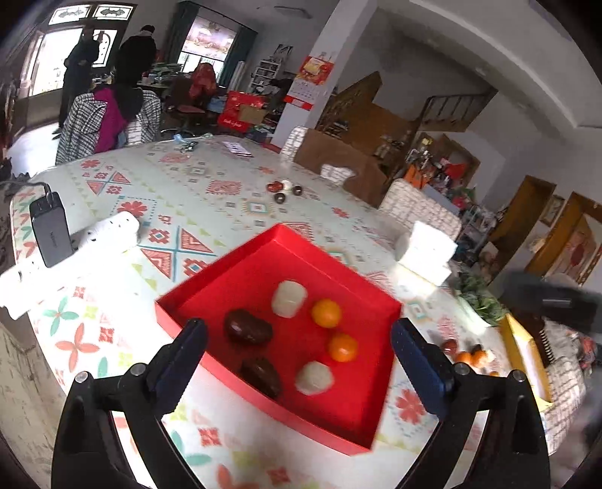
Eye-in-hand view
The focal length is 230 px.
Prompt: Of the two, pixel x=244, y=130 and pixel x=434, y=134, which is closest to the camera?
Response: pixel x=244, y=130

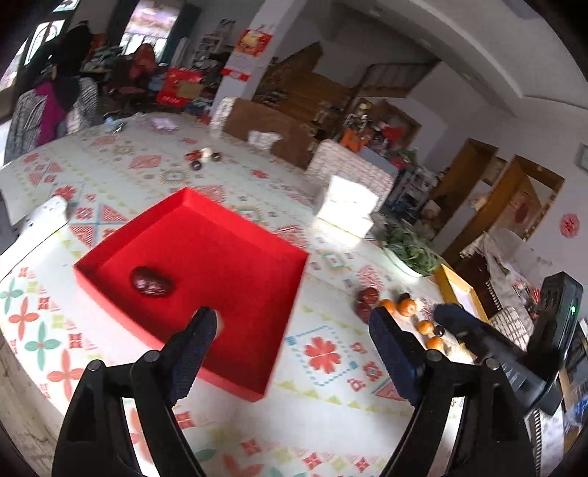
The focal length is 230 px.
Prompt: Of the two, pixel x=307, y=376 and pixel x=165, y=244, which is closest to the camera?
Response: pixel x=307, y=376

